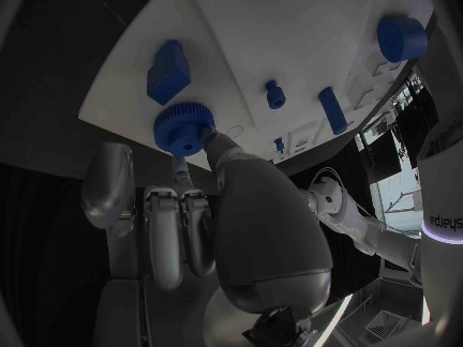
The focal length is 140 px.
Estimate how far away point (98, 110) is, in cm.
8.7
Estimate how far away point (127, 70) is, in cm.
7.2
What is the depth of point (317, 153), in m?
0.43
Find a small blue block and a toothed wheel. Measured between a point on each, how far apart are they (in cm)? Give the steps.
Small blue block: pixel (169, 72), depth ≈ 5.9 cm
Toothed wheel: pixel (178, 127), depth ≈ 12.2 cm
Gap across the image ≈ 1.3 cm
Depth gap = 12.2 - 5.9 = 6.3 cm
Distance = √(gap across the image² + depth gap²) = √(1.3² + 6.3²) = 6.4 cm
